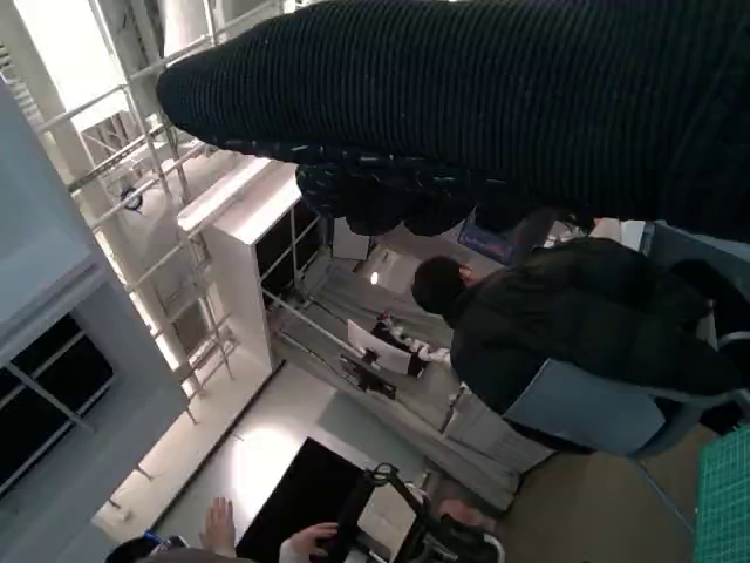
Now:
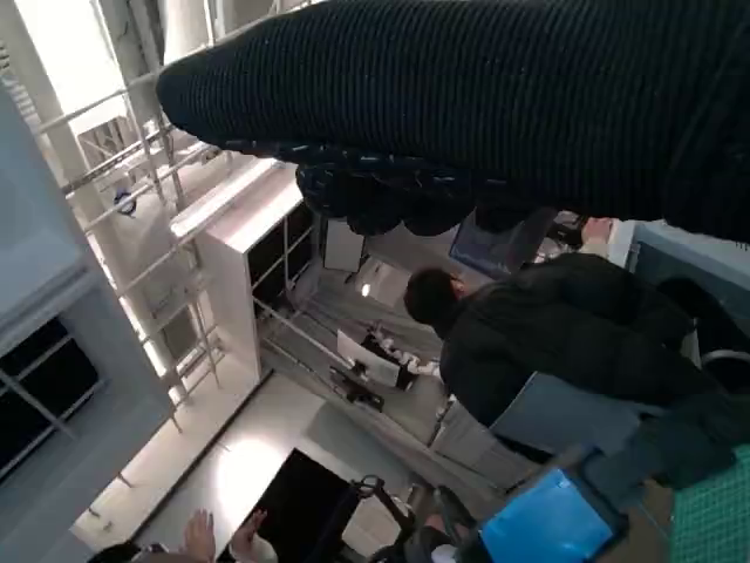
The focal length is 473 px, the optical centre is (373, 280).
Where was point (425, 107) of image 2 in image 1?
moved
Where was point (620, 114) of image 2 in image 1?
on the gripper
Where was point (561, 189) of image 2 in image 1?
on the gripper
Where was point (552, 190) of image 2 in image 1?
on the gripper
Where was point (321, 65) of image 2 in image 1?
moved
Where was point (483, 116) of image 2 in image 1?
on the gripper
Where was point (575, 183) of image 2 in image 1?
on the gripper
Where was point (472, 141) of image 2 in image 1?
on the gripper
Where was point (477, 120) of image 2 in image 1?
on the gripper
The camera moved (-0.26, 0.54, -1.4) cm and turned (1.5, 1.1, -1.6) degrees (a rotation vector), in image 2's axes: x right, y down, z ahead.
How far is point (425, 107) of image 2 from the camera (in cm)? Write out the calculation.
In image 1: it moved, so can't triangulate
Estimated depth ≈ 7.2 cm
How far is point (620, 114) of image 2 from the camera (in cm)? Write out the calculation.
In image 1: it moves with the camera, so can't triangulate
Estimated depth ≈ 6.1 cm
